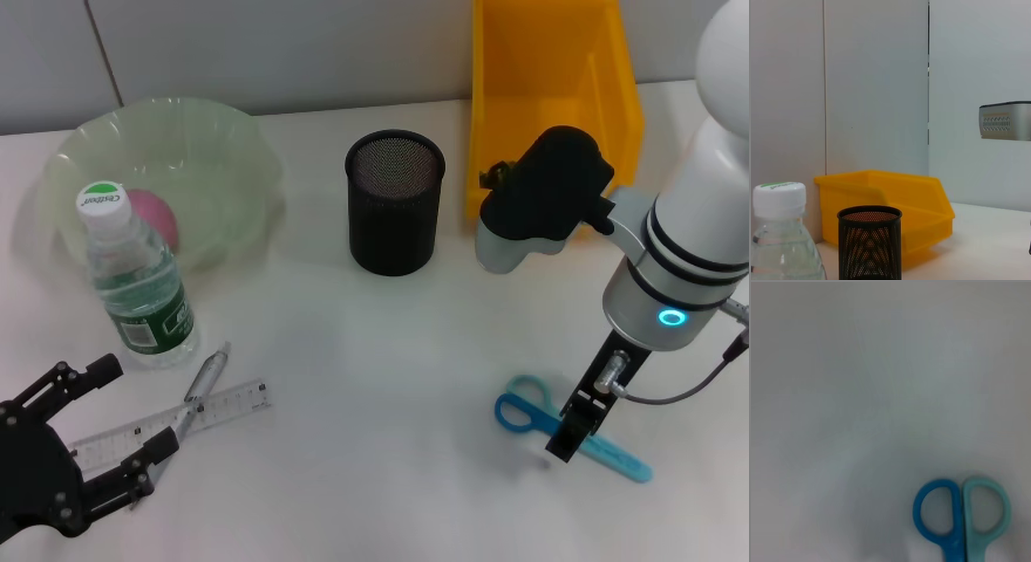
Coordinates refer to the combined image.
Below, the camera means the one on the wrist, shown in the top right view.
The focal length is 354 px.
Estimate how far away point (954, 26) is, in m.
0.96
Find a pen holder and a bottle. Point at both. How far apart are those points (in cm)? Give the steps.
Pen holder: pixel (869, 241), depth ≈ 42.0 cm
Bottle: pixel (779, 239), depth ≈ 21.9 cm
Difference across the image ≈ 7.4 cm
Depth difference = 42.0 − 21.9 = 20.1 cm
Straight-line distance = √(difference across the image² + depth difference²) = √(7.4² + 20.1²) = 21.4 cm
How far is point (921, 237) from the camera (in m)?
0.55
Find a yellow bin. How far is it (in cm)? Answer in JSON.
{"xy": [895, 198], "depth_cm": 68.3}
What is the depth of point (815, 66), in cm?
64.9
